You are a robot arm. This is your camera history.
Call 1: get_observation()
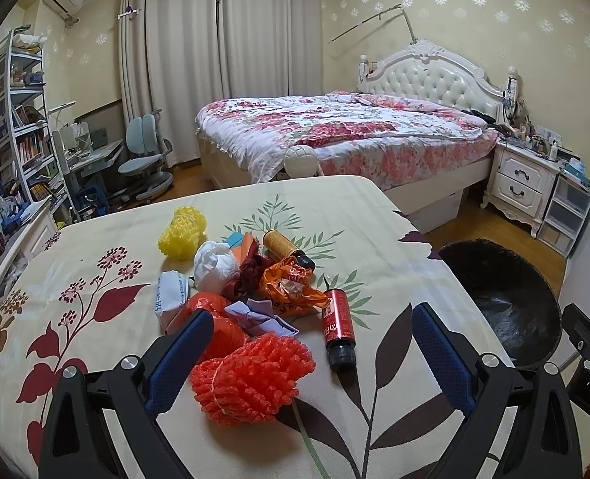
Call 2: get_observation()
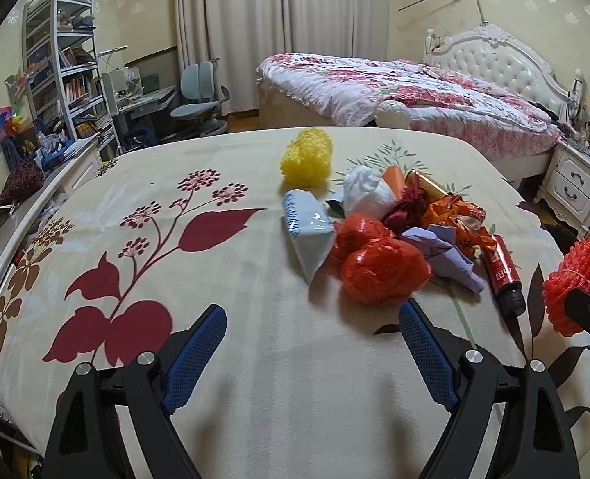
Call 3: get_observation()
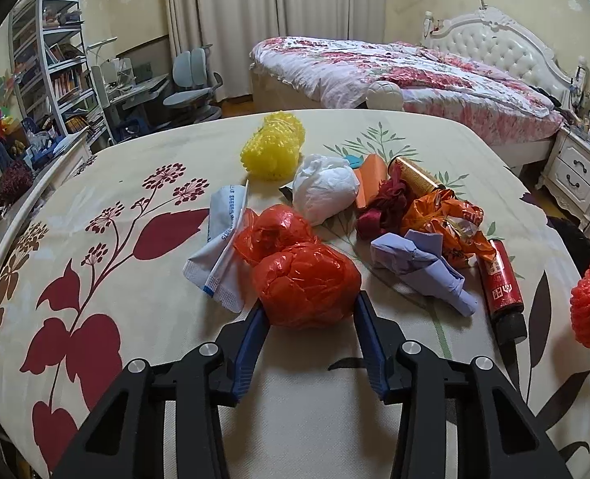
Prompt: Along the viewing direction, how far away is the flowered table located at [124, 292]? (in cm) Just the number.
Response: 15.5

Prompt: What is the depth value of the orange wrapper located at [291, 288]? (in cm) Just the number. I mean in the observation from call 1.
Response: 20.1

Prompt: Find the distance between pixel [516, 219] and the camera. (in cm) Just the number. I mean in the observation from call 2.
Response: 21.1

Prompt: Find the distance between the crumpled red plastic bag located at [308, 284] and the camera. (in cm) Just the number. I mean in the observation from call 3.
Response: 10.5

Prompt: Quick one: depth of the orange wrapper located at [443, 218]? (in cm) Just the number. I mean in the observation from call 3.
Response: 13.5

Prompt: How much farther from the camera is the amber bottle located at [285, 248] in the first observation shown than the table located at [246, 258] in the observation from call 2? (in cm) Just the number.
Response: 7.3

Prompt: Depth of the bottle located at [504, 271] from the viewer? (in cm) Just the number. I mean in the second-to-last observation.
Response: 14.0

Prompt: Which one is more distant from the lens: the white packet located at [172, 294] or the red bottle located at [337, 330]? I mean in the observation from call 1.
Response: white packet

